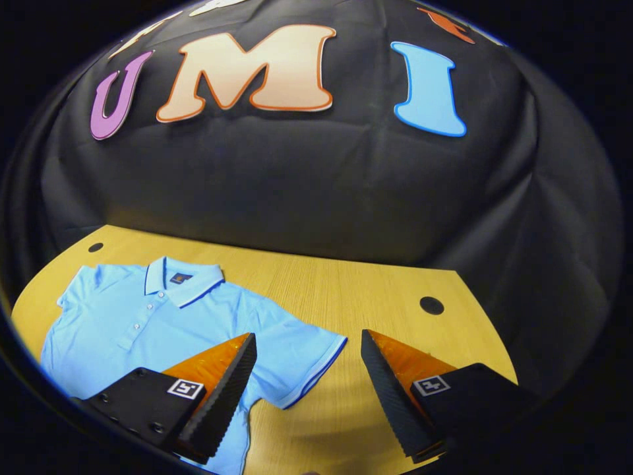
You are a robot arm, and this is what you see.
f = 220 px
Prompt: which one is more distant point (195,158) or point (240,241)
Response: point (240,241)

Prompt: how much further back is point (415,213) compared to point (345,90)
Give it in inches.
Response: 4.5 inches

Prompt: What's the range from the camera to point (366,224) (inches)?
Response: 17.1 inches

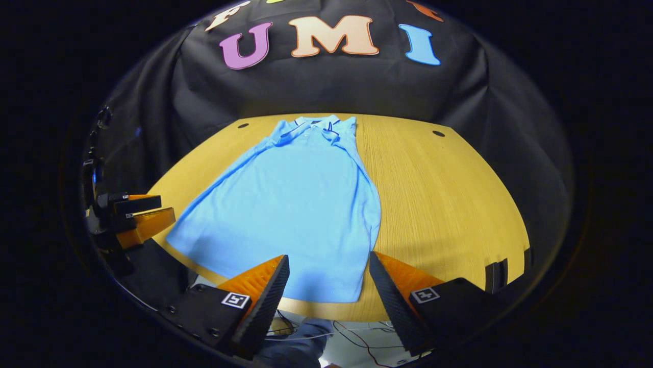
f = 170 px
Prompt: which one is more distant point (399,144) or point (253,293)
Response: point (399,144)

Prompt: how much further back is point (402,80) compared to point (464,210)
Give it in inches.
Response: 10.7 inches

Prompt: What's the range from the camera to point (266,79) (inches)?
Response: 21.8 inches

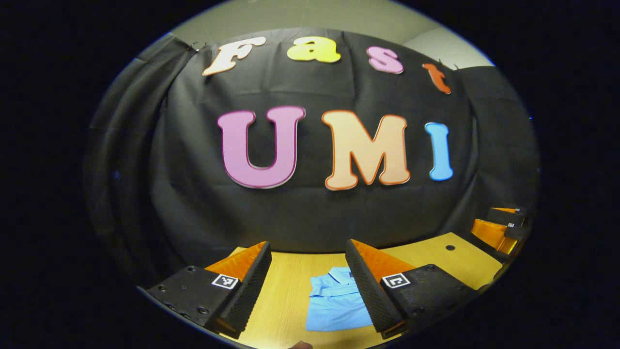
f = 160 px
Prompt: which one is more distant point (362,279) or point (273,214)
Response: point (273,214)

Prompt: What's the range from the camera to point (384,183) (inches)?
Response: 18.4 inches

